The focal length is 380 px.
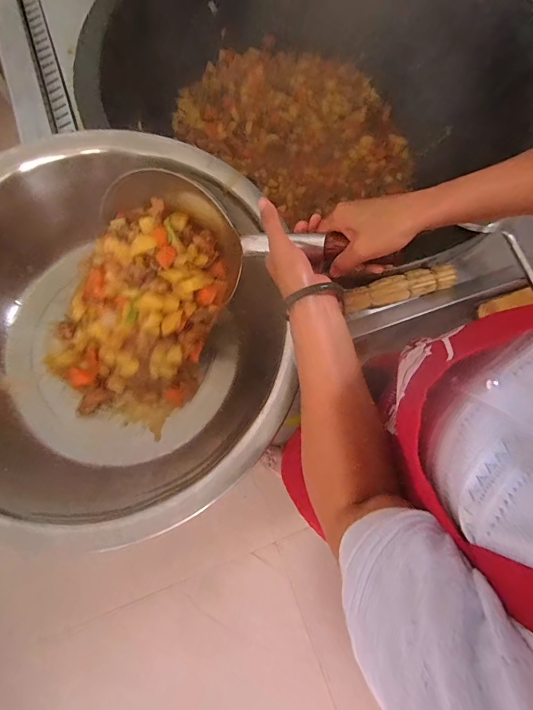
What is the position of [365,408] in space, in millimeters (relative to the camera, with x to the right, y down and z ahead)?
(92, 50, 388)

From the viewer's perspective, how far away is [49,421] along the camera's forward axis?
605 millimetres

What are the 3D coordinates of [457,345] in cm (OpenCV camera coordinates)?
(15.2, -1.0, 32.7)

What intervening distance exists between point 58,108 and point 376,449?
97.6 centimetres

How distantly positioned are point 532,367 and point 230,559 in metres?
1.356

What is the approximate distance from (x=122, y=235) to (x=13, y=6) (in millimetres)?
860

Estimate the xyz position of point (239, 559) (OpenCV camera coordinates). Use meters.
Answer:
(-0.112, 0.708, 1.376)

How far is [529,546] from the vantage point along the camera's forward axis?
19.1 centimetres

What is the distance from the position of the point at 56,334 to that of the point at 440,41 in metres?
1.342

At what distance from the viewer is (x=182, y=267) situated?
54.3cm

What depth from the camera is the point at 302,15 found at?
113.1 cm

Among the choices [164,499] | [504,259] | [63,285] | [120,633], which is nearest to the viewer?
[164,499]

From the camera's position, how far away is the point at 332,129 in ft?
3.585

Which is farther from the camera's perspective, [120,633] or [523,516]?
[120,633]

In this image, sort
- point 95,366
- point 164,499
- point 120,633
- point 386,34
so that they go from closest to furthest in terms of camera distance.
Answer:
1. point 164,499
2. point 95,366
3. point 386,34
4. point 120,633

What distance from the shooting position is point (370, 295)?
28.23 inches

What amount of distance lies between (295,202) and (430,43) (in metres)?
0.674

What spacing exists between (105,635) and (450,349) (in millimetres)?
1858

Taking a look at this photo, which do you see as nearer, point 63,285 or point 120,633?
point 63,285

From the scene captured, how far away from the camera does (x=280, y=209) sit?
101.3 cm

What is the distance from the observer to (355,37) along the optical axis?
1.165 m

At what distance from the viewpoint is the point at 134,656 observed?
1565 millimetres

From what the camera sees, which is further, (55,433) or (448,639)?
(55,433)
